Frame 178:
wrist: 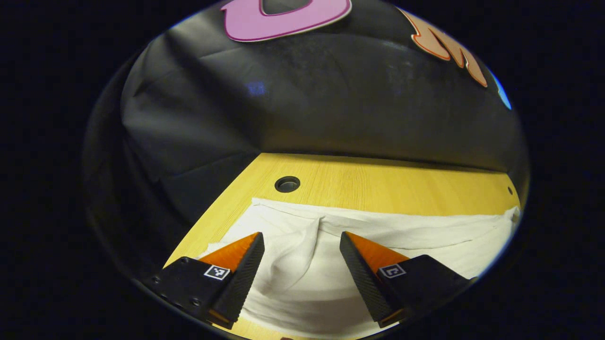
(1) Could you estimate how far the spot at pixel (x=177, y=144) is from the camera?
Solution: 32.4 centimetres
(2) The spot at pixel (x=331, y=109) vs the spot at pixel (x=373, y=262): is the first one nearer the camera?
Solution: no
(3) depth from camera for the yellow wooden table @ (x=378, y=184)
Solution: 28.7 centimetres
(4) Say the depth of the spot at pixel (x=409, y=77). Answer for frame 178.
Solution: 16.9 centimetres
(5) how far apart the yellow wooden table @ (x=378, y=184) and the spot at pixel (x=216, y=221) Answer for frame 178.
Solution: 33.7 centimetres
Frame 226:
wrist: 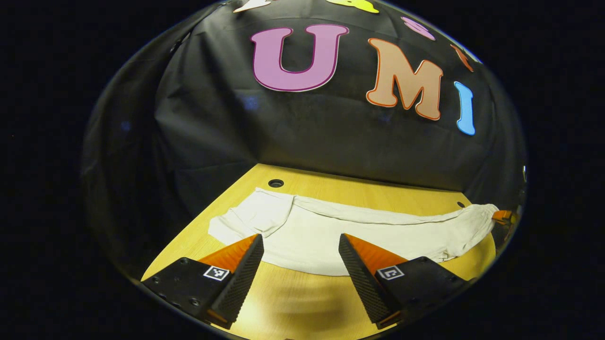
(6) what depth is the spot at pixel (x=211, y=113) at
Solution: 45.7 centimetres
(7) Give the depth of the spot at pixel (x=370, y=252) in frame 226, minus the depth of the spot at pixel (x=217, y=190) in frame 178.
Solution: -34.2 centimetres
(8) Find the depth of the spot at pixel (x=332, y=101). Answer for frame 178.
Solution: 25.7 centimetres
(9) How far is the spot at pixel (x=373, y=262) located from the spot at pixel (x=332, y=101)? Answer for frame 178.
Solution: 28.7 centimetres
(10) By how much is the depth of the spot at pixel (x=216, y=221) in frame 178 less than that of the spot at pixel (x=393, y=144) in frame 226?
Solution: 19.5 centimetres
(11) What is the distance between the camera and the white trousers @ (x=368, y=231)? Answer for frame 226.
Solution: 33.1 centimetres
